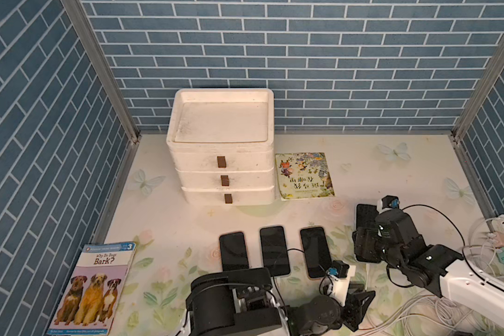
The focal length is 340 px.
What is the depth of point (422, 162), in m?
1.158
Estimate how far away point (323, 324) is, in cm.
65.3
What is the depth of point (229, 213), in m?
1.021
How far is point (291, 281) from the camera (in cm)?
89.2
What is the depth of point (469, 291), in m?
0.540
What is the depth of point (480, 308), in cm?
53.1
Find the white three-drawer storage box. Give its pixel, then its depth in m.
(220, 142), 0.864 m
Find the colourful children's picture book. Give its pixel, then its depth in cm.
(303, 175), 111.2 cm
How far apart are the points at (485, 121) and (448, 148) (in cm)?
14.3
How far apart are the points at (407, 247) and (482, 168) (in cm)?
66.9
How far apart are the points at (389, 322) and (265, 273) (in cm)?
43.1
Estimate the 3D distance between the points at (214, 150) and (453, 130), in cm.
91.4
